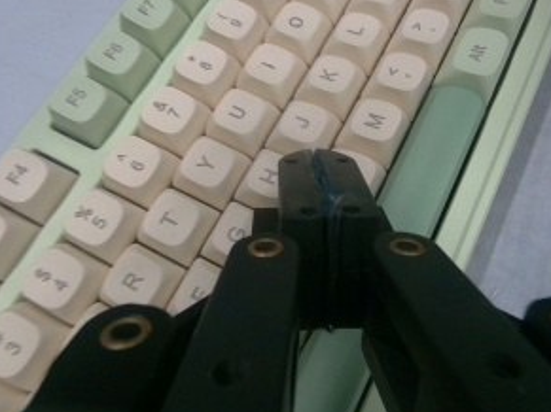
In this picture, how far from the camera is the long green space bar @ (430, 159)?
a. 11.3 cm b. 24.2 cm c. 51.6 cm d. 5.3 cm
a.
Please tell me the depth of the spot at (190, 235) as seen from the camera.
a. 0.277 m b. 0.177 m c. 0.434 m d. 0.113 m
d.
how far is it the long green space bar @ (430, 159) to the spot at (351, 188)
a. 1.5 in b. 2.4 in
a.
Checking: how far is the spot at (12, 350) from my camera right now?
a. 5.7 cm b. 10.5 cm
b.
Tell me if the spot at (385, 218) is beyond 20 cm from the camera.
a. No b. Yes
a.
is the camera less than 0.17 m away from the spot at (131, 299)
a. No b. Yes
b.
